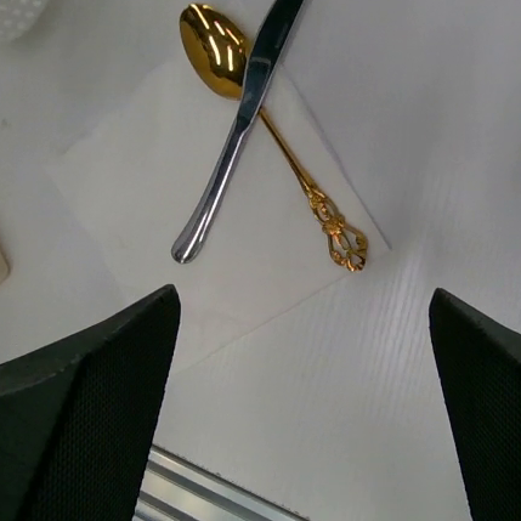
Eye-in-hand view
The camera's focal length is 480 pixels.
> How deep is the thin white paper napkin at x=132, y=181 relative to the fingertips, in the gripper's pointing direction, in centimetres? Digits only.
18
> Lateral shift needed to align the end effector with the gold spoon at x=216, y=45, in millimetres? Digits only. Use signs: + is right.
-59
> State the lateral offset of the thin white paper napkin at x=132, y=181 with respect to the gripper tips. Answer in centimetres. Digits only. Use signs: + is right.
-13
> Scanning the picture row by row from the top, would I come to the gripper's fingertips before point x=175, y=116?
no
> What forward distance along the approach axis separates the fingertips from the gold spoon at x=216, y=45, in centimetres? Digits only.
21
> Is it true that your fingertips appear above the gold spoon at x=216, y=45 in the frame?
no
